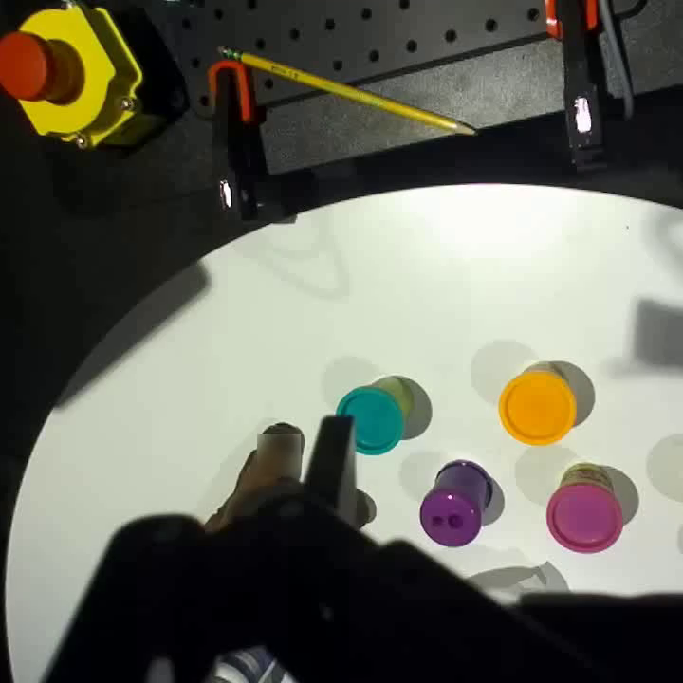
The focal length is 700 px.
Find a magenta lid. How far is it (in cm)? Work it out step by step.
Pixel: (584, 518)
Opposite edges: (546, 518), (622, 518)
Span in pixels = 622 - 546 = 76 px
Actual span: about 5.0 cm
Distance = focal length * actual span / span in pixels = 700 * 5.0 / 76 = 46.1 cm
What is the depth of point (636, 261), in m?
0.476
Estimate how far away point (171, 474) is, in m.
0.632
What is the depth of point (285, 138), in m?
0.490
